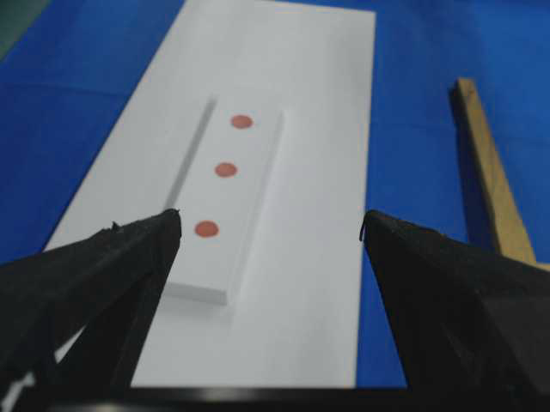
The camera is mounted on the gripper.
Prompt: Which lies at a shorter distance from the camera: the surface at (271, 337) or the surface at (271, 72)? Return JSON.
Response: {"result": "surface at (271, 337)"}

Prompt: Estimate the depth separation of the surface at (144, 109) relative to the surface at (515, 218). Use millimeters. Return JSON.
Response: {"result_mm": 93}

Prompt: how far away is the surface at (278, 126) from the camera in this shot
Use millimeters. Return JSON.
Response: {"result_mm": 477}

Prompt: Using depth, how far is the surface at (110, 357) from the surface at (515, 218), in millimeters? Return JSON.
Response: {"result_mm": 355}

